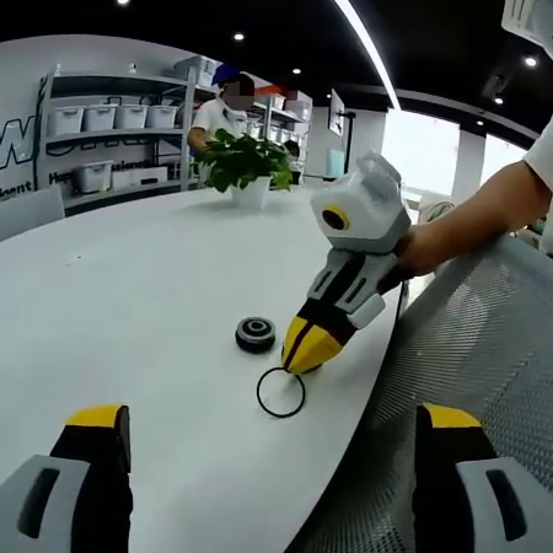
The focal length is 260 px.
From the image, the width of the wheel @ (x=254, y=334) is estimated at 4.3 centimetres.
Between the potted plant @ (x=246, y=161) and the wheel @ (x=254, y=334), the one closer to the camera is the wheel.
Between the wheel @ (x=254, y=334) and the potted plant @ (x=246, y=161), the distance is 74.3 centimetres.
